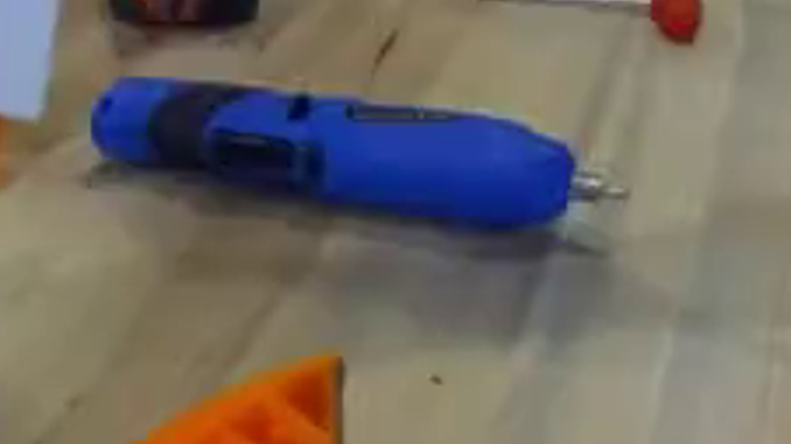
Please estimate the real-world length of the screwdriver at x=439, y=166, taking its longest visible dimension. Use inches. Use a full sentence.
End to end, the screwdriver at x=439, y=166 spans about 9.3 in.
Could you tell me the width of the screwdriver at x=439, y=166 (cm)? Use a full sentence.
From the image, the width of the screwdriver at x=439, y=166 is estimated at 4.2 cm.
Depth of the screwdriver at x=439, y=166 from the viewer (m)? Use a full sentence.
In camera coordinates, the screwdriver at x=439, y=166 has a depth of 0.512 m.
